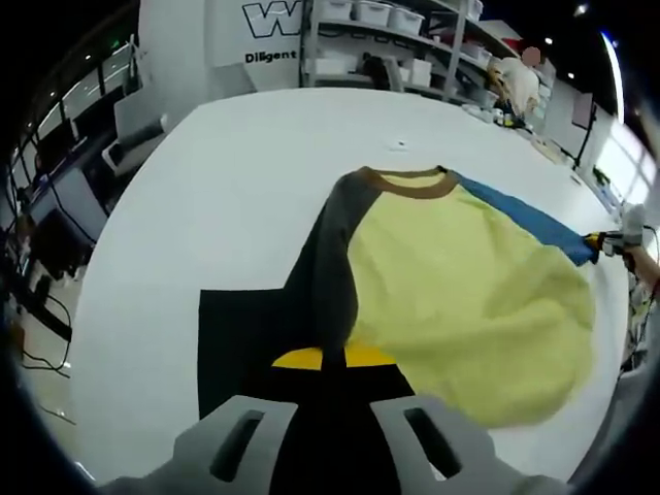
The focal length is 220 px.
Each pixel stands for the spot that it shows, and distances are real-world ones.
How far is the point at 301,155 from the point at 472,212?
237 millimetres

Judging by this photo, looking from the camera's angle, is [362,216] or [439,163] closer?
[362,216]

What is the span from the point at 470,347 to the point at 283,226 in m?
0.182

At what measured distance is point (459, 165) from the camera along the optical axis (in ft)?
1.034

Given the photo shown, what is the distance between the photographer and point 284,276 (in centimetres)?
16.1

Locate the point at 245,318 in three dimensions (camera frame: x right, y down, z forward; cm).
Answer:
(-6.1, 4.8, 13.5)

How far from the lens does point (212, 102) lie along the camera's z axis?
0.590 m

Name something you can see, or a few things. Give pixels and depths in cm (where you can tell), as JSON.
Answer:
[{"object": "blue sleeve", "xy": [526, 219]}, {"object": "black template", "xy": [242, 340], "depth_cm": 12.5}]

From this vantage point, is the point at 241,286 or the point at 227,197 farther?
the point at 227,197

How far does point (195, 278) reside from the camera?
152 mm

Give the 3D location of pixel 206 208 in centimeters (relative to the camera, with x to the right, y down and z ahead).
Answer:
(-13.9, -4.2, 20.5)

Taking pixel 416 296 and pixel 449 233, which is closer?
pixel 416 296

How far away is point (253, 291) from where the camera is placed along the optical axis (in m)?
0.147

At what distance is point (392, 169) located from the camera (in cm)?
27.3

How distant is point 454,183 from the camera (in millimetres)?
257

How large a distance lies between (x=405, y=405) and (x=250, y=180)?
0.258m

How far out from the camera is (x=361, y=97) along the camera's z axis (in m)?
0.593

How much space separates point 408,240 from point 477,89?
3747mm
